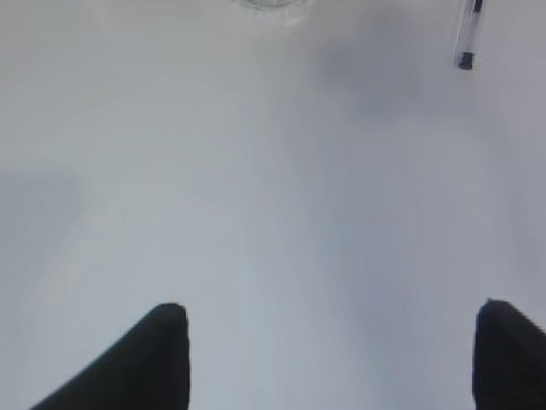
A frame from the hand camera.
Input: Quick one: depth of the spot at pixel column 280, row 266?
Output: 362 millimetres
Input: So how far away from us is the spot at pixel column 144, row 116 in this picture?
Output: 369 millimetres
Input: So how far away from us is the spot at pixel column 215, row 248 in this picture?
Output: 362 millimetres
